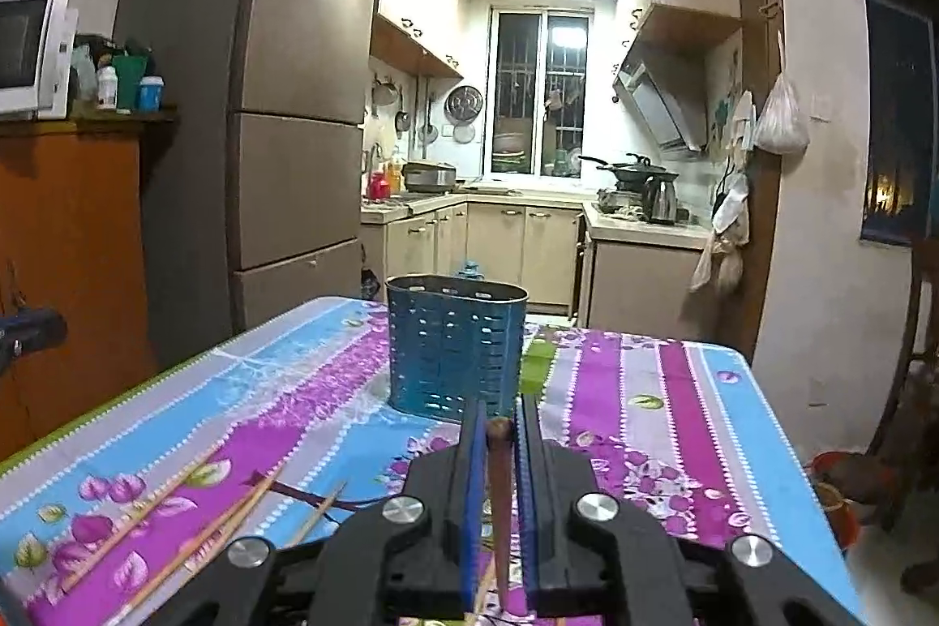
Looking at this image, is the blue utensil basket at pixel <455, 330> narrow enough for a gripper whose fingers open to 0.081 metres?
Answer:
no
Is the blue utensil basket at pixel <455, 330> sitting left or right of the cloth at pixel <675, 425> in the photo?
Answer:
left
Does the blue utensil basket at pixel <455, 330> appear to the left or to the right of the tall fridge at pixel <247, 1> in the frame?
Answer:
right
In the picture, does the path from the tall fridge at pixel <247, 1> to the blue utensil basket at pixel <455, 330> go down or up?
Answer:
down
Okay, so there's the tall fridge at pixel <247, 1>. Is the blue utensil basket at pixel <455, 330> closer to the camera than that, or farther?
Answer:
closer
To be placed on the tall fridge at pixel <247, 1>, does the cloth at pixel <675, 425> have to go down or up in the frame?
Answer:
up
